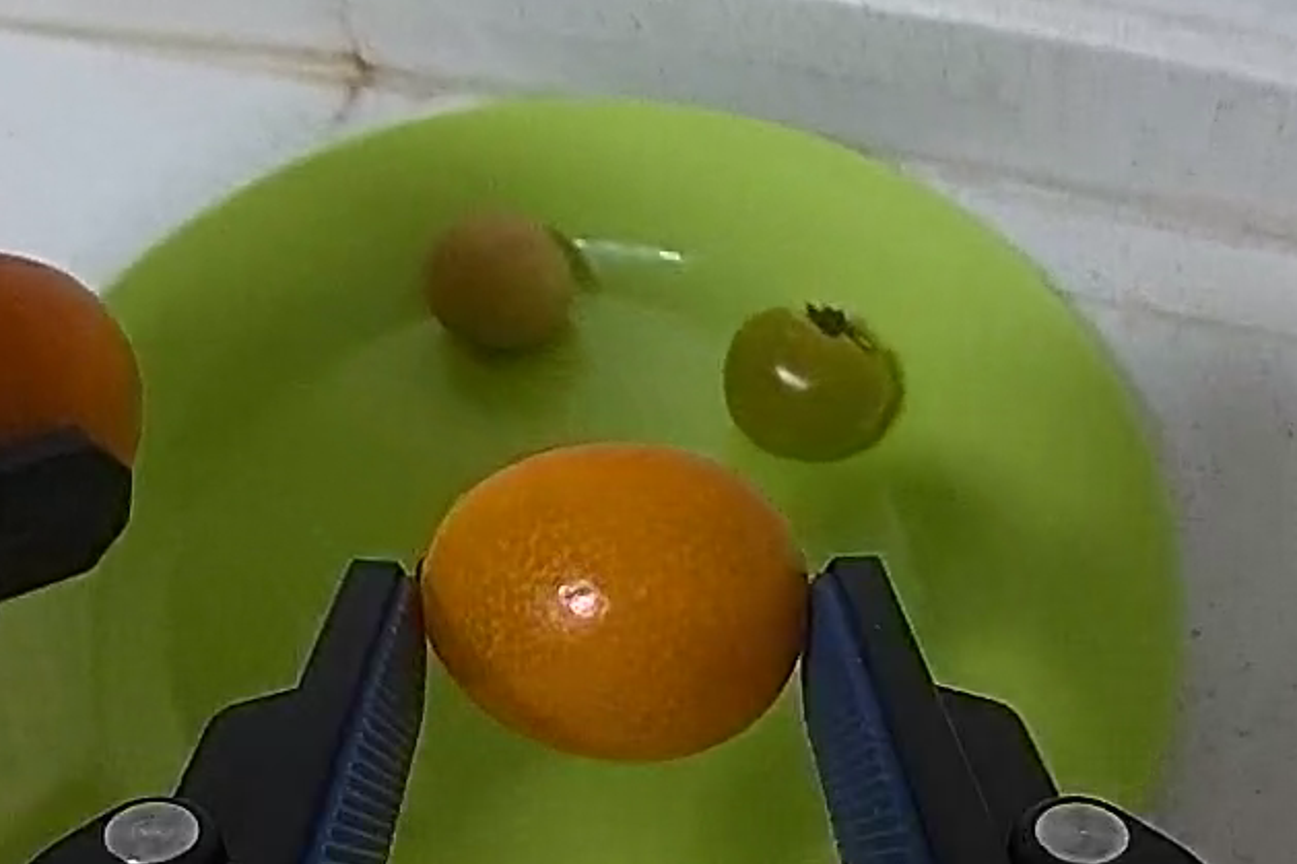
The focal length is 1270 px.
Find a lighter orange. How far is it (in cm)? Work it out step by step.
Pixel: (617, 605)
Edges: (614, 444), (614, 763)
Span in the image = 763 − 444 = 319 px
True span ≈ 3.0 cm
Distance from the camera = focal length × true span ÷ span in the image = 1270 × 3.0 ÷ 319 = 11.9 cm
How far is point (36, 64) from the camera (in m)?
0.351
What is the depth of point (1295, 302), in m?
0.249
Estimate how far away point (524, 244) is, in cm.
24.4
